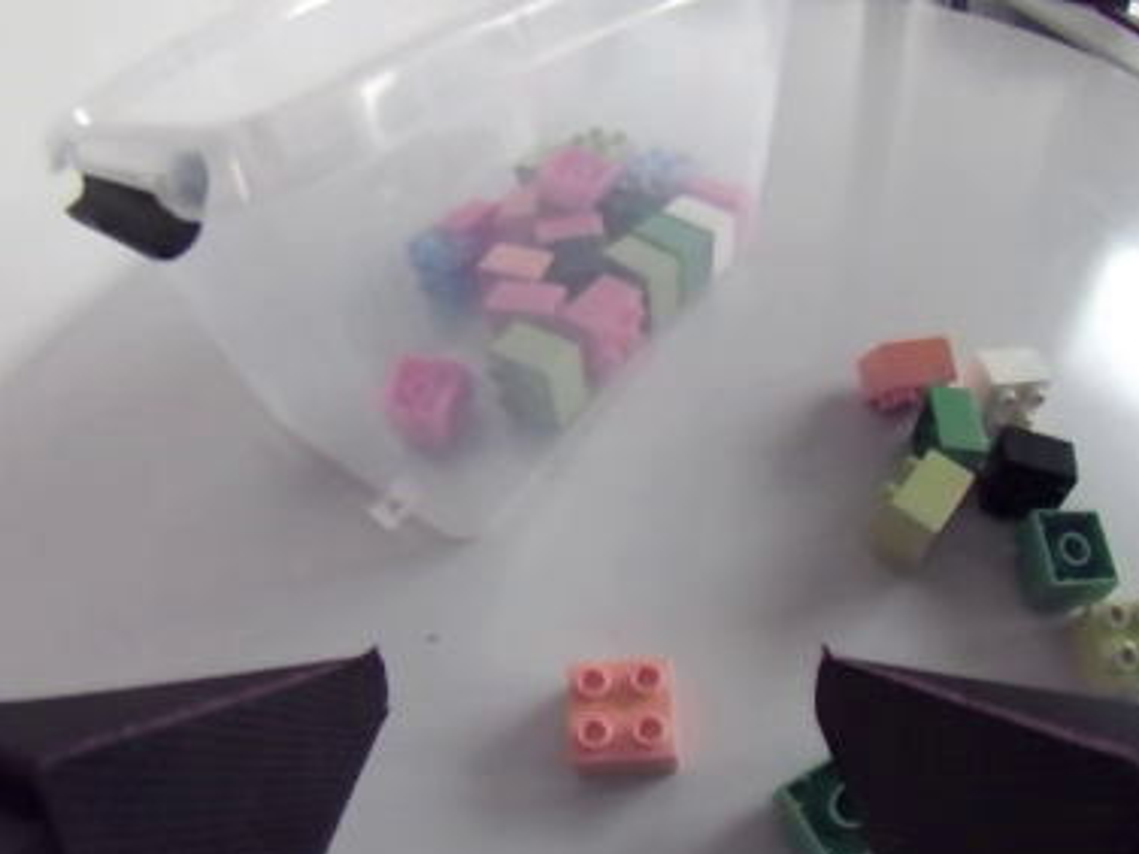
is the orange brick seen at [622, 719] thinner than 0.02 meters across
no
Give me the range from the camera to the orange brick seen at [622, 719]. (Unit: m)
0.191
